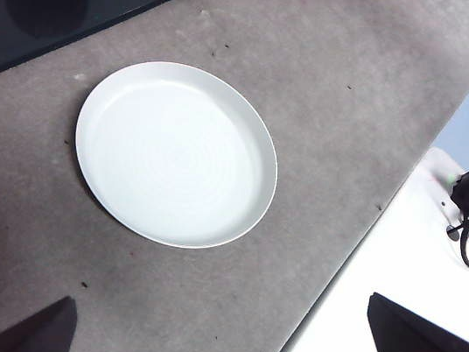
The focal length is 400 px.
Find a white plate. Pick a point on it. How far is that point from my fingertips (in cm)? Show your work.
Where the fingertips would meet: at (226, 305), depth ~ 12.3 cm
White plate: at (175, 152), depth ~ 37.2 cm
Forward = object depth - fingertip depth = 37.2 - 12.3 = 24.9 cm
Right of the fingertips ~ -4.6 cm
Down from the fingertips ~ -8.3 cm
Straight-line distance = sqrt(forward**2 + right**2 + down**2) = sqrt(24.9**2 + (-4.6)**2 + (-8.3)**2) = 26.6 cm
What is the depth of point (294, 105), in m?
0.458
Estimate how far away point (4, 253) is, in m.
0.292
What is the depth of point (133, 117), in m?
0.368
